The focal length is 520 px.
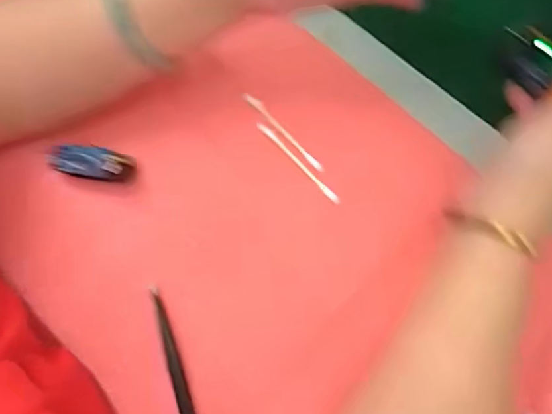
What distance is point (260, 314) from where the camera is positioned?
0.33 m

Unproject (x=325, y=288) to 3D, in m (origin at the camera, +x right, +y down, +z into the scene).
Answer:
(0.030, 0.049, 0.324)

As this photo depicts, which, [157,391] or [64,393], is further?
[157,391]

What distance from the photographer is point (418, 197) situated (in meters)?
0.32

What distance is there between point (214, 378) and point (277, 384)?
0.04 meters

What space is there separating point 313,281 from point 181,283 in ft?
0.27

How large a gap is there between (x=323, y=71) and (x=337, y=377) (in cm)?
19.7

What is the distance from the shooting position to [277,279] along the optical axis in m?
0.33

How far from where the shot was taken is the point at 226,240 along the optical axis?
1.125 feet

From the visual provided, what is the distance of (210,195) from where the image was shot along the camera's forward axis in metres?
0.35

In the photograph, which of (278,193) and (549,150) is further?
(278,193)

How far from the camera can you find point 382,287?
31.1cm

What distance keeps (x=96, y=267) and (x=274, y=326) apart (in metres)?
0.12

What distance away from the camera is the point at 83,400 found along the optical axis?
281mm

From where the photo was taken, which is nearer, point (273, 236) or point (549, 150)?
point (549, 150)

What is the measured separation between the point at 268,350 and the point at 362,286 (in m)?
0.07

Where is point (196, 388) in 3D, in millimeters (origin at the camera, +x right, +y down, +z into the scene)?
(-46, 104, 316)

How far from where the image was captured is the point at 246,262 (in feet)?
1.11

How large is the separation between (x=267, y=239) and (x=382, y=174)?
0.09m

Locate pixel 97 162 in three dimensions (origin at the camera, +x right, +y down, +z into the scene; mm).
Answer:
(-115, -30, 341)

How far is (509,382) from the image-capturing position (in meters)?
0.26

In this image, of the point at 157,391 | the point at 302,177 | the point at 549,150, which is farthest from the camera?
the point at 302,177

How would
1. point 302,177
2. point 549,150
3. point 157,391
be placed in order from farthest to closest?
point 302,177 → point 157,391 → point 549,150
